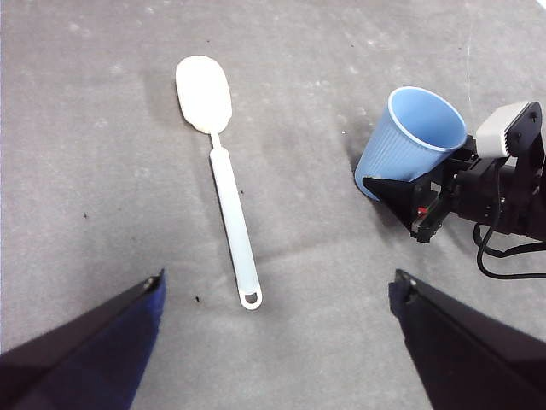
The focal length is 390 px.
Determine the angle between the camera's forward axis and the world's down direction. Around 36°.
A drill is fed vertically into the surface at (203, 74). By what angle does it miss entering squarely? Around 8°.
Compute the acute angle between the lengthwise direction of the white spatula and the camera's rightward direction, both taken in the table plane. Around 71°.
